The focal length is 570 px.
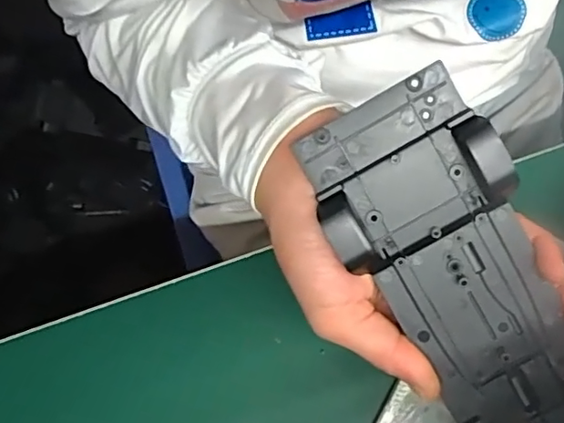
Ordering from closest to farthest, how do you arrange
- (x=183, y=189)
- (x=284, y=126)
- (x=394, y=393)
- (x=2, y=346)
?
(x=284, y=126) < (x=394, y=393) < (x=2, y=346) < (x=183, y=189)

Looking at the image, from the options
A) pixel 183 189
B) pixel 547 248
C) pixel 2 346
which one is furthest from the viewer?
pixel 183 189

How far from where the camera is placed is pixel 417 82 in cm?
22.9

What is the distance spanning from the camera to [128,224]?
0.899m

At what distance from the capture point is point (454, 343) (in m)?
0.248

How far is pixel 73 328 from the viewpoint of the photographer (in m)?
0.326

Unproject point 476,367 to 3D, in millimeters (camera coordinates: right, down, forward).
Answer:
(89, 71, 250)

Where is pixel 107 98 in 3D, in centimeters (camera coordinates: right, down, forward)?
(-23.6, -15.5, 82.8)

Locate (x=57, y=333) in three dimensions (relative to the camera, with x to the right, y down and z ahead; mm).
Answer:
(-119, 66, 326)

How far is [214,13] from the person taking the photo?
1.096 feet

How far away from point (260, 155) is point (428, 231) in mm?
83

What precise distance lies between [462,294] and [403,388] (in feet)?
0.246

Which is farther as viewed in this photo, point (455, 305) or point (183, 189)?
point (183, 189)

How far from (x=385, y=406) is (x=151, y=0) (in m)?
0.261

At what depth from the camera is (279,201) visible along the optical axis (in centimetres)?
24.9

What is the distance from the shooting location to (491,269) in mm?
241

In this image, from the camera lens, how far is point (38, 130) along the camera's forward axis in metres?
0.886

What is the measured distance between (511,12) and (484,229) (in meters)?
0.194

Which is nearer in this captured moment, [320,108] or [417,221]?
[417,221]

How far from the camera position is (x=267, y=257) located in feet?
1.063

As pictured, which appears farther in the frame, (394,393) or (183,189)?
(183,189)

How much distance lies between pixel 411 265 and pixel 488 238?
0.036 m

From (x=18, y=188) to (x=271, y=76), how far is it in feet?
2.419
